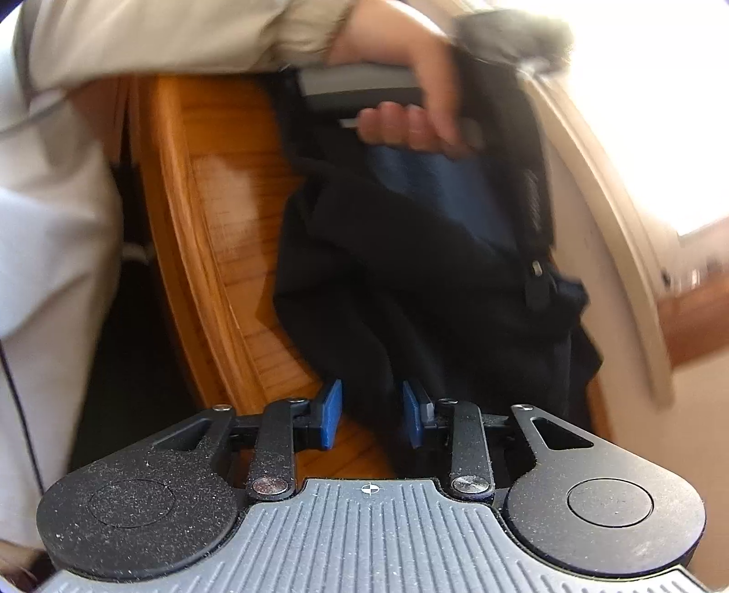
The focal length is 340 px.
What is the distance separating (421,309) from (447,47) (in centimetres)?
14.5

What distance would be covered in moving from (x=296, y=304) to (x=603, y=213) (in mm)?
399

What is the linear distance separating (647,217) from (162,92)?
0.586 meters

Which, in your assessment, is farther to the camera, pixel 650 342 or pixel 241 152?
pixel 650 342

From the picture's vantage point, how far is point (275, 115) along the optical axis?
192 millimetres

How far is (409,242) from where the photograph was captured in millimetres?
164

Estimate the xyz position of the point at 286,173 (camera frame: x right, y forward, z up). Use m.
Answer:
(-0.051, 0.191, 0.085)

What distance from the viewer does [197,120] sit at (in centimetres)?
16.0

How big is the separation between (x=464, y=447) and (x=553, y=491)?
0.024m

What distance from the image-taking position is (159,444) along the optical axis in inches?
2.61

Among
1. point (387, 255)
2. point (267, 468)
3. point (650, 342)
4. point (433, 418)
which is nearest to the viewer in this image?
point (267, 468)

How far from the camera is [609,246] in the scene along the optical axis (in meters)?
0.352

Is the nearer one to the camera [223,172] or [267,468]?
[267,468]

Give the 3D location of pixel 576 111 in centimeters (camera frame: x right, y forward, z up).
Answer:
(32.4, 38.7, 31.5)

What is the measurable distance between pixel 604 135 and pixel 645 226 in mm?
152

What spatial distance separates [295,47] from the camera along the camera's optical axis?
0.529 ft

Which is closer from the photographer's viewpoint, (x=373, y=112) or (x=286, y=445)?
(x=286, y=445)

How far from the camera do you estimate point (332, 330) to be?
170 millimetres

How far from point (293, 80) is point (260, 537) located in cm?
23.9

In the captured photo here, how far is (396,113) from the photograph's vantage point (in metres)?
0.165

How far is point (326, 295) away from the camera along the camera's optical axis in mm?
172

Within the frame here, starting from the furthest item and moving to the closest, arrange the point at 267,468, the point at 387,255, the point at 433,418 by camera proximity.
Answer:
the point at 387,255, the point at 433,418, the point at 267,468

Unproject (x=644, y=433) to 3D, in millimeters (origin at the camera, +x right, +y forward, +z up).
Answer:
(403, 353, -176)
